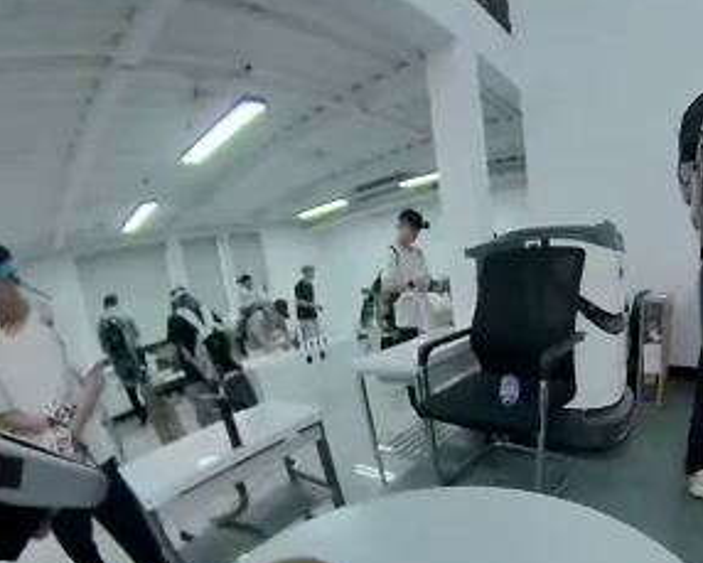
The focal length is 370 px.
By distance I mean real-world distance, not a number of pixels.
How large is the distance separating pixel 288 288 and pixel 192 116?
3126 millimetres

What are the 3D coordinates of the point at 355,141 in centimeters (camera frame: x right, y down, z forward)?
(-0.2, -160.0, 448.0)

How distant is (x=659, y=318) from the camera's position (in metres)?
1.66

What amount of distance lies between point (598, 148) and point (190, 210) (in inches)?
198.83

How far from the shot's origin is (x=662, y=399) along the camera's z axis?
1.70 meters

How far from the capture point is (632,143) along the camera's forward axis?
88.12 inches

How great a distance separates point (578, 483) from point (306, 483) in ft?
4.03

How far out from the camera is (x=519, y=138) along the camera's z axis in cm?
447.2

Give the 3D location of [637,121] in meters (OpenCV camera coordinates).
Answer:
(1.882, -1.313, 2.208)

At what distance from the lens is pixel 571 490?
1145mm

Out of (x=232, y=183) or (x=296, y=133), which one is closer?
(x=296, y=133)

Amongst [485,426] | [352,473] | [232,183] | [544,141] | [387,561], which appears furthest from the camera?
[232,183]

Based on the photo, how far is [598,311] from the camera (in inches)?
53.58

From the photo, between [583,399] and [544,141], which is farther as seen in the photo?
[544,141]

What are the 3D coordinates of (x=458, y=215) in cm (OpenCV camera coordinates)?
(62.7, -42.6, 228.3)

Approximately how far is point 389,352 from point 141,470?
4.768ft

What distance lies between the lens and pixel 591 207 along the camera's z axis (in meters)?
2.48

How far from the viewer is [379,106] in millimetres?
3267

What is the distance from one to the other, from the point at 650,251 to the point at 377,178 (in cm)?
414.6

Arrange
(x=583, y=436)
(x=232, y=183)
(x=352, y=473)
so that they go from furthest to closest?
(x=232, y=183), (x=352, y=473), (x=583, y=436)

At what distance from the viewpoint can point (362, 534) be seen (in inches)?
13.36

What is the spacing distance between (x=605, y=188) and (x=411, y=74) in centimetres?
172.9

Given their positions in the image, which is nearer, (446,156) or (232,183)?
(446,156)
